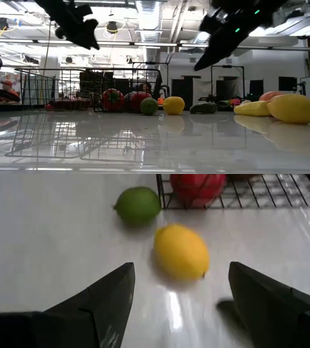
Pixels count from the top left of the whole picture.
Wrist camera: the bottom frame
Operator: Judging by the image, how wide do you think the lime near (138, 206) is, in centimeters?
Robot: Approx. 5.3 cm
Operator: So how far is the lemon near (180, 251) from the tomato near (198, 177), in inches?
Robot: Approx. 3.8 in
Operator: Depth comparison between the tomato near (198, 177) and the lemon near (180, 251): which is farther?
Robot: The tomato
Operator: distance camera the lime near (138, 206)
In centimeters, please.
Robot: Approx. 23.5 cm
